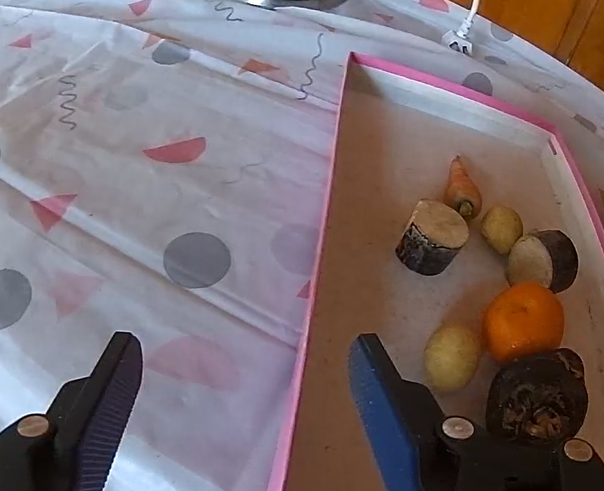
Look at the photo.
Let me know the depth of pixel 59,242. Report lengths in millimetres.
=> 183 mm.
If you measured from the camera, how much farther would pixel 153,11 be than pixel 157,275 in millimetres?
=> 168 mm.
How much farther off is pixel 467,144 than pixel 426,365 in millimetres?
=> 126 mm.
